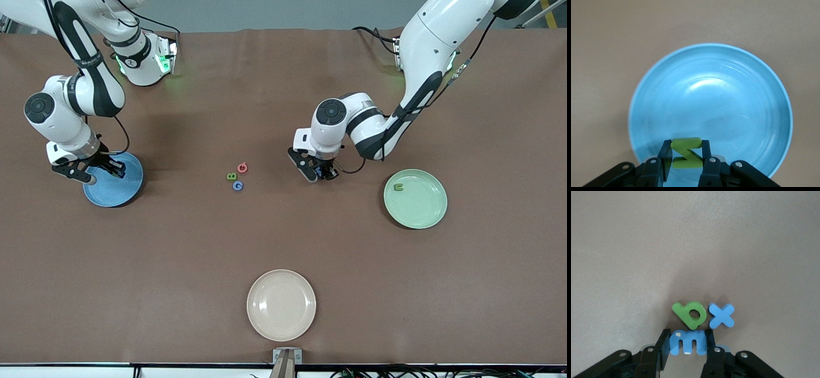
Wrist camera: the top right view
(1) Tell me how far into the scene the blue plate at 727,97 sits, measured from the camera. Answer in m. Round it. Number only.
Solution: 0.20
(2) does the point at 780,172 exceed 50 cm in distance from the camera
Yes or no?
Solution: no
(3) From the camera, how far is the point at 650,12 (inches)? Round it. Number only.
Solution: 8
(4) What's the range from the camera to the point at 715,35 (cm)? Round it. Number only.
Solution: 19
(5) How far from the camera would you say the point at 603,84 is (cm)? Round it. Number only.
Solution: 20
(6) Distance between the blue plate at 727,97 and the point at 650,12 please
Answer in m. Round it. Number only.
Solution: 0.15
